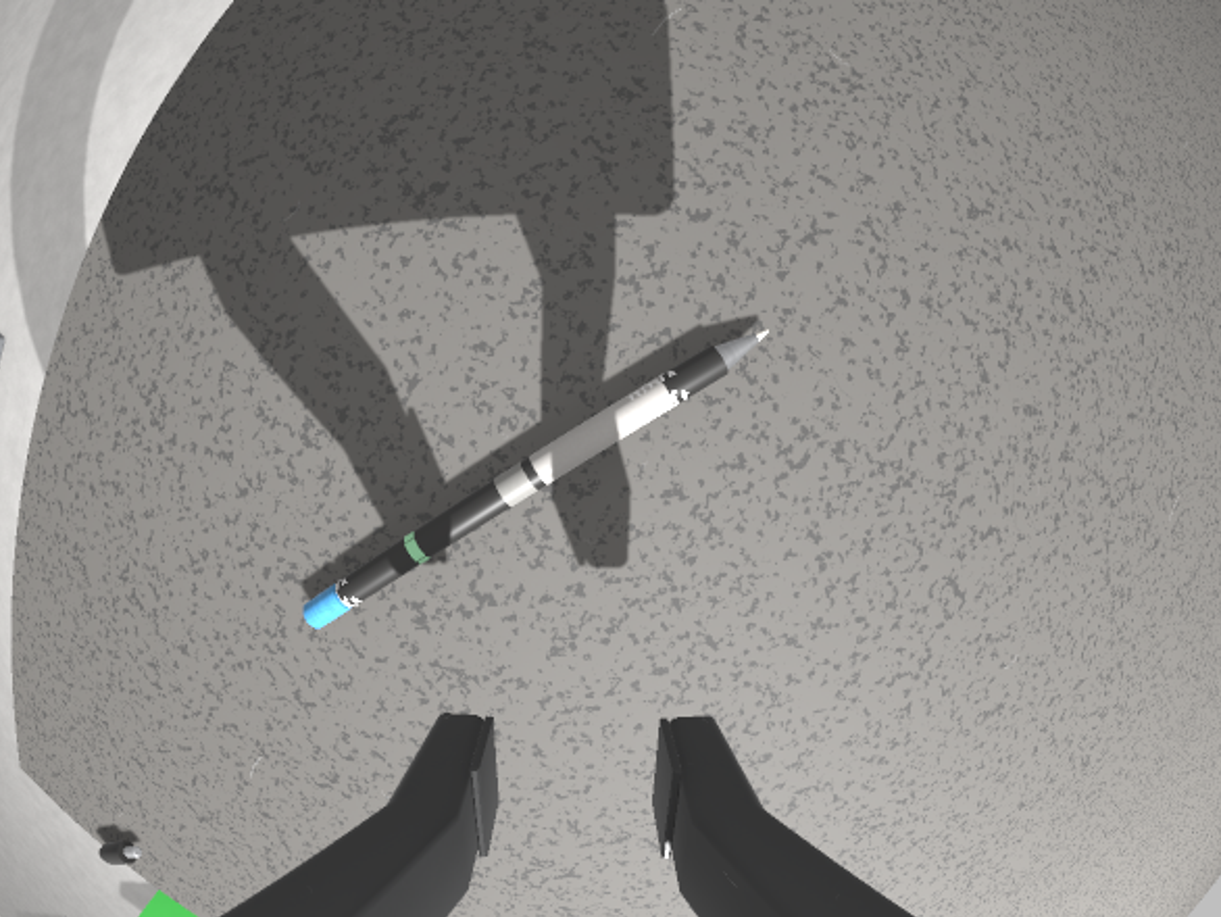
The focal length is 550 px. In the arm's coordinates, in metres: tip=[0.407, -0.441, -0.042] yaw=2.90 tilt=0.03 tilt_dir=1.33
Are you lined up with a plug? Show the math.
Plug: at (119, 853)
Spot straight below the gripper: (577, 665)
Offset right in the image ≈ -0.205 m
Offset up in the image ≈ -0.121 m
Image right, in the arm's axes = (cos(yaw), sin(yaw)) = (cos(2.90), sin(2.90)) = (-0.971, 0.239)
Image up, in the arm's axes = (-sin(yaw), cos(yaw)) = (-0.239, -0.971)
Move = offset right · image right + offset up · image up = -0.205 · (-0.971, 0.239) + (-0.121) · (-0.239, -0.971) = (0.228, 0.068) m
Goal = tip + move = (0.407, -0.441) + (0.228, 0.068) = (0.635, -0.373) m
Distance to move = √(0.228² + 0.068²) = 0.238 m
Lined up (within 0.02 m)? 0.238 ≥ 0.02, so no
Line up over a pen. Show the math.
Pen: at (530, 476)
Spot straight below the gripper: (577, 665)
Offset right in the image ≈ -0.011 m
Offset up in the image ≈ 0.050 m
Image right, in the arm's axes = (cos(yaw), sin(yaw)) = (cos(2.90), sin(2.90)) = (-0.971, 0.239)
Image up, in the arm's axes = (-sin(yaw), cos(yaw)) = (-0.239, -0.971)
Move = offset right · image right + offset up · image up = -0.011 · (-0.971, 0.239) + 0.050 · (-0.239, -0.971) = (-0.001, -0.051) m
Goal = tip + move = (0.407, -0.441) + (-0.001, -0.051) = (0.406, -0.492) m
Distance to move = √((-0.001)² + (-0.051)²) = 0.051 m
Lined up to begin with (within 0.02 m)? 0.051 ≥ 0.02, so no
